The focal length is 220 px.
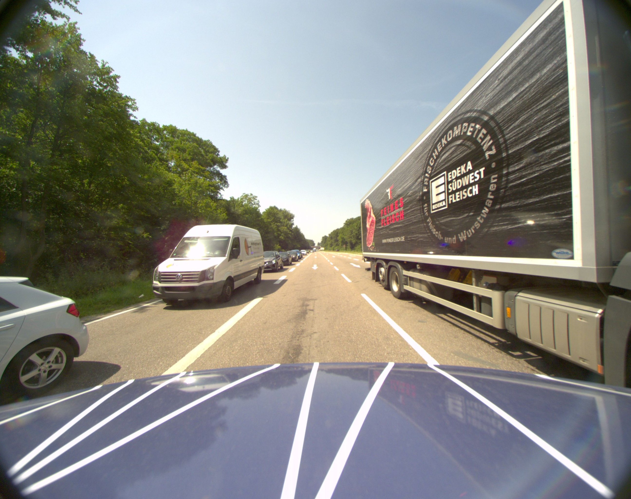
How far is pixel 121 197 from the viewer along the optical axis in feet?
54.3

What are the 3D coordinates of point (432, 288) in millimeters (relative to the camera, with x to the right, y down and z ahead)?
(2295, 715, 4384)

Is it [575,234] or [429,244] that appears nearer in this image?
[575,234]

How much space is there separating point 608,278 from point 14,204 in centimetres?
2079

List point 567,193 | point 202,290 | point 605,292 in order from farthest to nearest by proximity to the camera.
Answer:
point 202,290 > point 567,193 > point 605,292

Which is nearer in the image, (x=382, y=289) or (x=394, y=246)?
(x=394, y=246)

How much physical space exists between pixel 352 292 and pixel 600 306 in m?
6.86

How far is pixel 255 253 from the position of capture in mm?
10125

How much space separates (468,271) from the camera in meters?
3.33

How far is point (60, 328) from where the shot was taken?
9.07 ft

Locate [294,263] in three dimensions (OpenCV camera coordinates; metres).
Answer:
(-2.59, 1.38, 26.25)

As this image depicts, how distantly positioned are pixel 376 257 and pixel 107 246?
15.7 m

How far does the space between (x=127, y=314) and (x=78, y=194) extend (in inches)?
551

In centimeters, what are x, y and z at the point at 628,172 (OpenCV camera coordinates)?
(245, -63, 174)

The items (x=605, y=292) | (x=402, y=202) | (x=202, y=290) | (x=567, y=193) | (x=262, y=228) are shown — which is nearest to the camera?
(x=605, y=292)

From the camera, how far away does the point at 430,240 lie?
4.11 metres

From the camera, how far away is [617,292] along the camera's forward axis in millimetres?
1685

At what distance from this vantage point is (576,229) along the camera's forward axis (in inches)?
74.2

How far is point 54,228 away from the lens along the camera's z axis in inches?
481

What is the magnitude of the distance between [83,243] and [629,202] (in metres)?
19.7

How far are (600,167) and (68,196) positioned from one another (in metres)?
21.4

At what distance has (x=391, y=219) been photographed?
20.7ft

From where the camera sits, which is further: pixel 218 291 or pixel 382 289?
pixel 382 289
